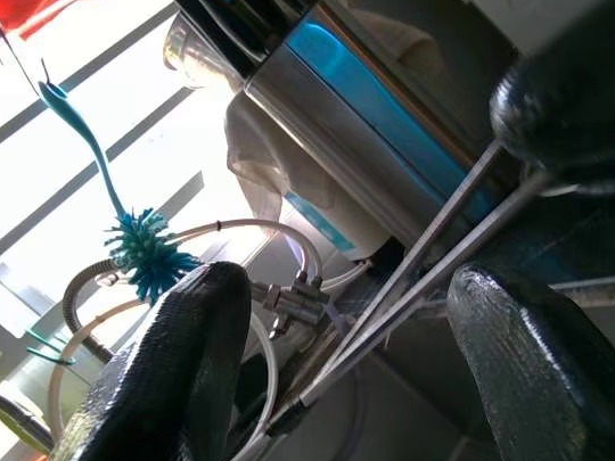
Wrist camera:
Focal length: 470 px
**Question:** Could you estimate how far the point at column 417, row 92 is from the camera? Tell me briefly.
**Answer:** Approximately 39.9 cm.

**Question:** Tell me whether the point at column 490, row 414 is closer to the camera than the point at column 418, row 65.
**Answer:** Yes

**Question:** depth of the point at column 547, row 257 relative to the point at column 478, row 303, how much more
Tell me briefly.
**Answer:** Something like 18.8 cm.

